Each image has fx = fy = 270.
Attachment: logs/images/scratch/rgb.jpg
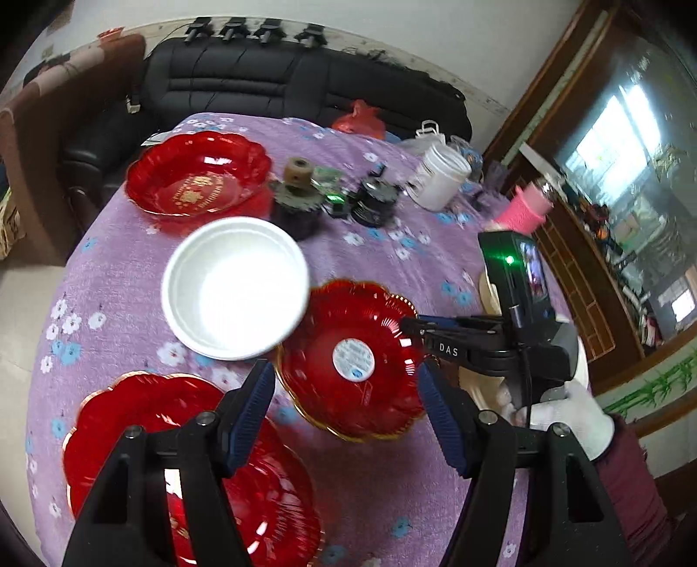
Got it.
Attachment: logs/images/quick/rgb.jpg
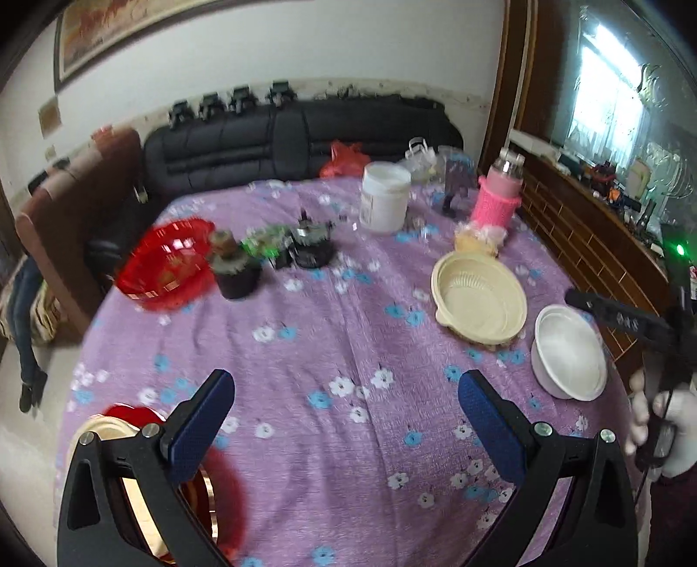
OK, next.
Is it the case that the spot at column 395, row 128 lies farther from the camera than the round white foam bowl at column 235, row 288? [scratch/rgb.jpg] yep
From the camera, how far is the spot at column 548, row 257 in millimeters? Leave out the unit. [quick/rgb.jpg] 433
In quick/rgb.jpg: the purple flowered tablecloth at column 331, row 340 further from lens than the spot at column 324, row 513 yep
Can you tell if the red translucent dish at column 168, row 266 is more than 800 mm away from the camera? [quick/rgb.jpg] nope
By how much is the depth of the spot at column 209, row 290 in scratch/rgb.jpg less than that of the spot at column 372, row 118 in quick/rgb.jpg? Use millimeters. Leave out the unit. 955
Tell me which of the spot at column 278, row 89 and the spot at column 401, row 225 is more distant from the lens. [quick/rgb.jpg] spot at column 278, row 89
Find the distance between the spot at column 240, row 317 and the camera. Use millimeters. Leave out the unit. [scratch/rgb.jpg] 236
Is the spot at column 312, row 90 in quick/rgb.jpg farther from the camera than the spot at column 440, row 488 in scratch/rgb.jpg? yep
